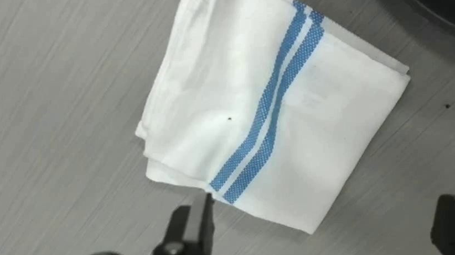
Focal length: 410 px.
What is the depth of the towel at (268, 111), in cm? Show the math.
Real span ≈ 16.0 cm
Edges: (163, 59), (360, 157)
Apparent span = √((360 - 163)² + (157 - 59)²) = 220 px
Distance from the camera = focal length × real span / apparent span = 410 × 16.0 / 220 = 29.8 cm
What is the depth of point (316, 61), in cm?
27.3
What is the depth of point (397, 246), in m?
0.367
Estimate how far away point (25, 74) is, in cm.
28.8
